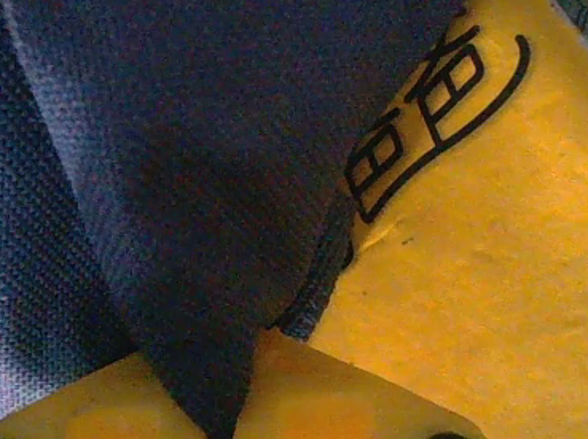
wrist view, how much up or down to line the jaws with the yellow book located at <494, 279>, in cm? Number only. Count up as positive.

+2.0

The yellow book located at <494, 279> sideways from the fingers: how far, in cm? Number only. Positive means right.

+3.6

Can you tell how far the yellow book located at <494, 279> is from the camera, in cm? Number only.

8.1

